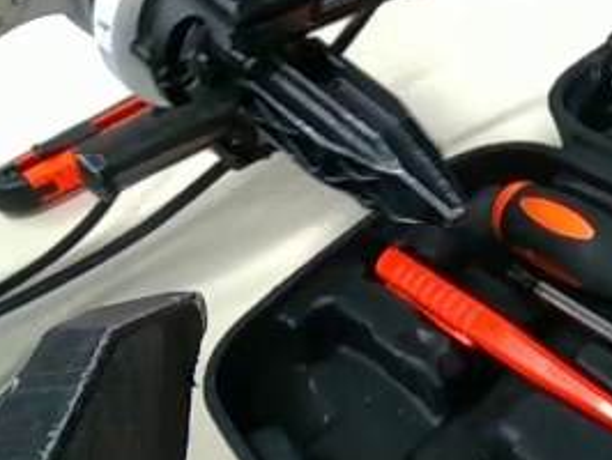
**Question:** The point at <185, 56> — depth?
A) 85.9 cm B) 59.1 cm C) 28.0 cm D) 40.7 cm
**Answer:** C

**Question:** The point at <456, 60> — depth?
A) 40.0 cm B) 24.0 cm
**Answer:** A

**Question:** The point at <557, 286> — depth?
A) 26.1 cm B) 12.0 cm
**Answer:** A

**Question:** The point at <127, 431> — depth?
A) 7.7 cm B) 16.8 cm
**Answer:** A

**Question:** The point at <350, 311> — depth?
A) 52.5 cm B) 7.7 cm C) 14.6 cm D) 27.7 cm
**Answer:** D

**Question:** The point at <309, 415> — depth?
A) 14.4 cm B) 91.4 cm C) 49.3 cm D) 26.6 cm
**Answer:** D

